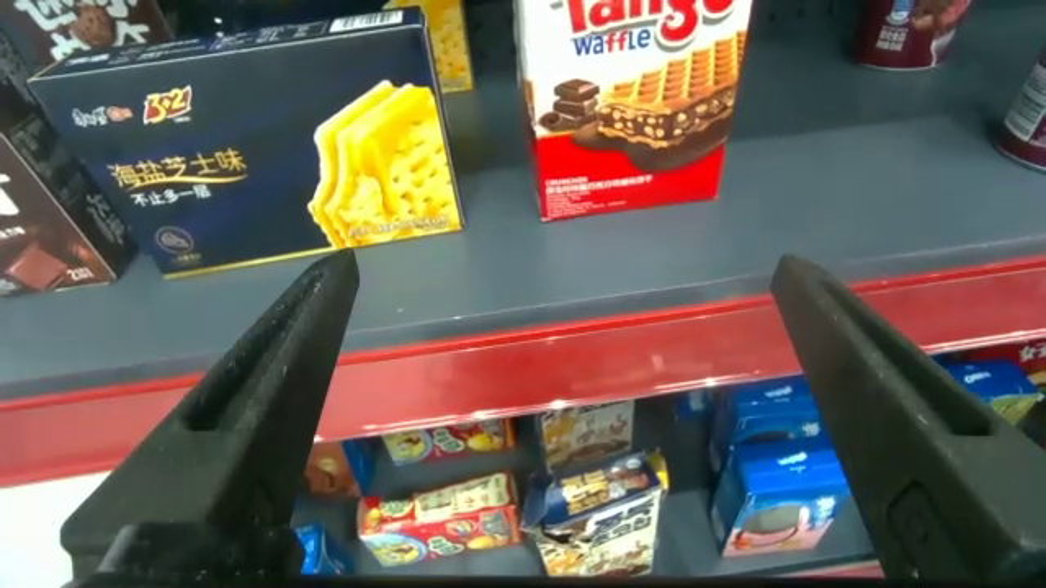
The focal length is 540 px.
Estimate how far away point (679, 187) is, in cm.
28.4
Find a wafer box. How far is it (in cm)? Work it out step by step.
Location: (630, 98)
Endpoints: (527, 110), (734, 110)
Span in the image = 734 - 527 = 207 px
Actual span: about 10.1 cm
Depth = focal length * actual span / span in the image = 540 * 10.1 / 207 = 26.3 cm
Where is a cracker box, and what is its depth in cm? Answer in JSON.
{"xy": [262, 155], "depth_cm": 24.4}
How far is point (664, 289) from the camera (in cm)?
24.5
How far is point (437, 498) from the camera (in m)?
0.53
